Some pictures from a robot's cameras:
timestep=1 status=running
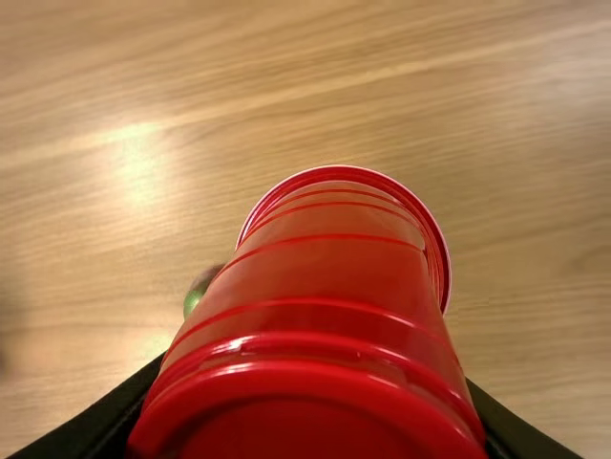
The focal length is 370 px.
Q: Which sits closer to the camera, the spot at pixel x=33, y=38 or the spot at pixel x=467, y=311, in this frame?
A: The spot at pixel x=467, y=311
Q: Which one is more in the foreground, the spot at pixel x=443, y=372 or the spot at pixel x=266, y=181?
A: The spot at pixel x=443, y=372
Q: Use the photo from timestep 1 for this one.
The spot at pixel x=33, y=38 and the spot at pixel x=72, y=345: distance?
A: 11.3 in
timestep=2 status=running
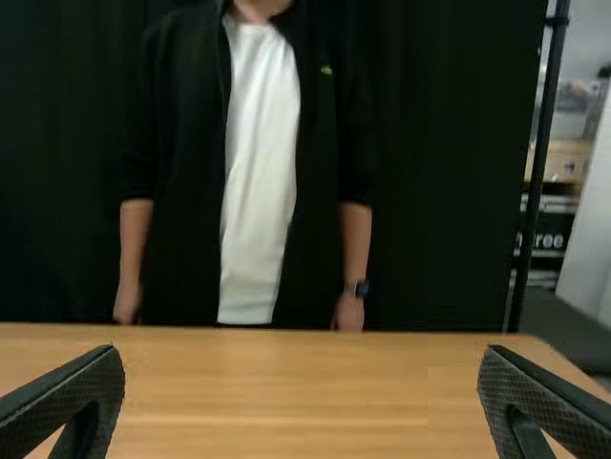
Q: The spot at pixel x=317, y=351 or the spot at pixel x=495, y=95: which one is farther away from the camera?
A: The spot at pixel x=495, y=95
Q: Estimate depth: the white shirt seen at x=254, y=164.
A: 27.3 in
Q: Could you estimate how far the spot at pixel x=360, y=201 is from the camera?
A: 31.0 in
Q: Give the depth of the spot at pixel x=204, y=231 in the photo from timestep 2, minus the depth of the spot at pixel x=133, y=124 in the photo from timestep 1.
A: 15.4 in
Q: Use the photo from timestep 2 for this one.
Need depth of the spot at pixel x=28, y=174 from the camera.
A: 31.8 in
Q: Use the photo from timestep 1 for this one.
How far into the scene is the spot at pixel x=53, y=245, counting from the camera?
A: 12.6 in
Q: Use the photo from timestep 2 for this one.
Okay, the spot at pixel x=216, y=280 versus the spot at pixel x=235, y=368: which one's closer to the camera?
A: The spot at pixel x=235, y=368
